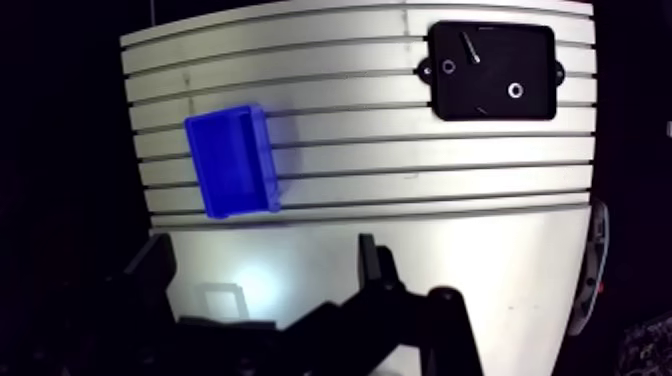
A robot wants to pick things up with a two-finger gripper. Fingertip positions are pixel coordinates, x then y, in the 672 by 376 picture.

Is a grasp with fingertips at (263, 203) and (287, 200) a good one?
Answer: No

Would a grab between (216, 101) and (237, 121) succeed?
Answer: No

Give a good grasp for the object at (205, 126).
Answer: [[253, 154], [277, 151]]

